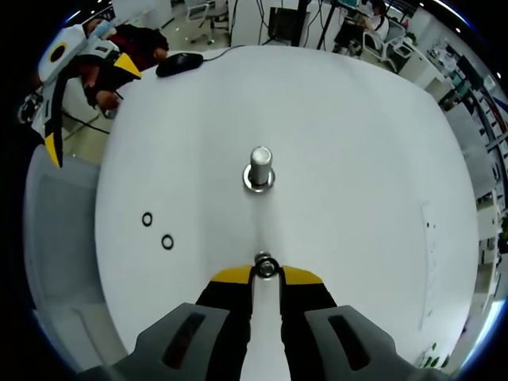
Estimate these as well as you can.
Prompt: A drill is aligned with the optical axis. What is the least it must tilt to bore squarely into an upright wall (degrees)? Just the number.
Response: 74

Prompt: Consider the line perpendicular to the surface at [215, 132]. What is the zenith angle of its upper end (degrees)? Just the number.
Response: 0

